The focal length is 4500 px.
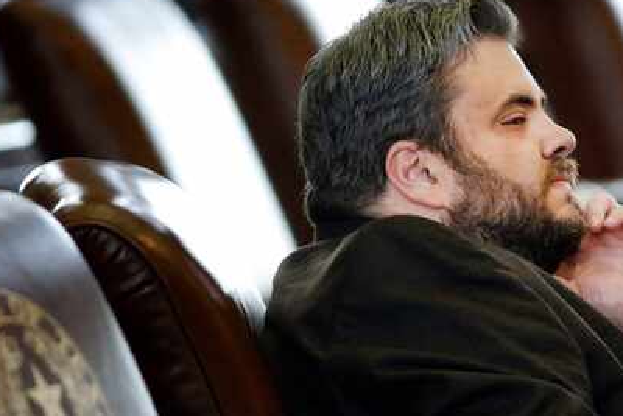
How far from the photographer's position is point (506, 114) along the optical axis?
12.2 feet

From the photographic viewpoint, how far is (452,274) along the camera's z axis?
3.44 meters

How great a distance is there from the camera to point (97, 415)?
10.00 feet

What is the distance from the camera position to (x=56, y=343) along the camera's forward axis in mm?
3047

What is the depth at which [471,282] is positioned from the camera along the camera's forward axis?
344 cm

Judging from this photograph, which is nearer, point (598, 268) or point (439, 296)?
point (439, 296)

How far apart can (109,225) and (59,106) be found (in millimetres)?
1353

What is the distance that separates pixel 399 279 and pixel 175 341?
18 centimetres

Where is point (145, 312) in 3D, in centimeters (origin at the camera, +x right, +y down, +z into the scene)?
(-13, 8, 341)

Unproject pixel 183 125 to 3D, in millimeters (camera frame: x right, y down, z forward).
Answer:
(-141, -91, 4969)

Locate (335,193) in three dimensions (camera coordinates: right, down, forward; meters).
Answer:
(0.02, -0.01, 3.73)

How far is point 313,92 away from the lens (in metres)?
3.75

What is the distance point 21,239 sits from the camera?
3.14 metres

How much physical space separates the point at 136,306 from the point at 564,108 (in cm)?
477

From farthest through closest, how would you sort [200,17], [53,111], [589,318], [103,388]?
[200,17] > [53,111] > [589,318] > [103,388]

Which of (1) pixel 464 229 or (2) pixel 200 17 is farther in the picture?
(2) pixel 200 17

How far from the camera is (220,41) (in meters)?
6.13

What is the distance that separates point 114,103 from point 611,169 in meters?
3.43

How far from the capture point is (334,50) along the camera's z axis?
373 centimetres

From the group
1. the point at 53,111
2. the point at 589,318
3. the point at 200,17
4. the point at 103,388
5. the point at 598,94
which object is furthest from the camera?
the point at 598,94

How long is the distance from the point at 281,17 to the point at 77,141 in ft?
4.29

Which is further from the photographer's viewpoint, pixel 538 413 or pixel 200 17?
pixel 200 17

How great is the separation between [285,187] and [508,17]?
81.5 inches
